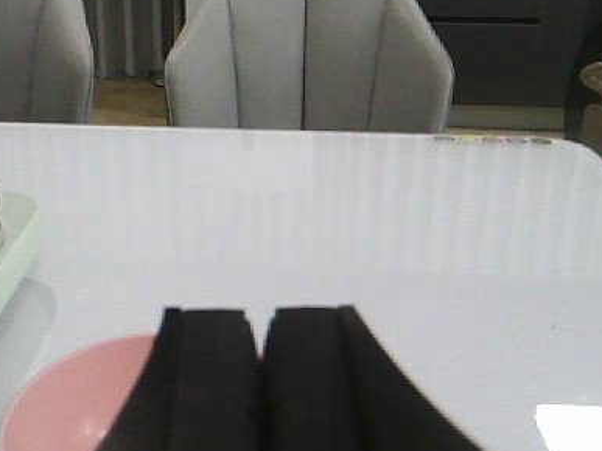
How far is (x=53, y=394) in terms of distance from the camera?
372mm

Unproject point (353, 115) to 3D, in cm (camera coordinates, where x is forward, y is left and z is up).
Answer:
(134.7, -9.3, 19.3)

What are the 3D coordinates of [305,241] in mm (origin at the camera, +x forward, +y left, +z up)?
(648, -4, -14)

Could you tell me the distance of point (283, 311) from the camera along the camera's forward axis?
11.6 cm

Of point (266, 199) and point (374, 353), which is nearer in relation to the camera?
point (374, 353)

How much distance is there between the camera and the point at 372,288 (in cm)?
58.4

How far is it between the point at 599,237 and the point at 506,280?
13.2 cm

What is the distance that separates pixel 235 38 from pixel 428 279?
818 millimetres

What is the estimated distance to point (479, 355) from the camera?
1.687ft

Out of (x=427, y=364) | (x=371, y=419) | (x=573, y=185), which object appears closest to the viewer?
(x=371, y=419)

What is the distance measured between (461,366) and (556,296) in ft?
0.419

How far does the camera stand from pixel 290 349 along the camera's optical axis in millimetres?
107

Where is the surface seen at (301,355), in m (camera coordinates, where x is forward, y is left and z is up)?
(0.106, 0.000, -0.017)

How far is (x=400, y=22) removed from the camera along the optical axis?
4.171ft

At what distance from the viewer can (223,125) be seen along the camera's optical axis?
1312 millimetres

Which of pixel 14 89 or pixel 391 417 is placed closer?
pixel 391 417

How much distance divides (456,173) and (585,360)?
0.331 metres

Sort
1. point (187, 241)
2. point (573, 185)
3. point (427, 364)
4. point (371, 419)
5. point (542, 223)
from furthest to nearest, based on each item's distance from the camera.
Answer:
point (573, 185), point (542, 223), point (187, 241), point (427, 364), point (371, 419)

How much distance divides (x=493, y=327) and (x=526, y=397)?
74 mm

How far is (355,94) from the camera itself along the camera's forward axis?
133.8 centimetres

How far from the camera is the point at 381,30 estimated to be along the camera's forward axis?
1.300 metres

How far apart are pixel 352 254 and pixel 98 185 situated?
26.7 cm

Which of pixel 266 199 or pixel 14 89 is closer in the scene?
pixel 266 199
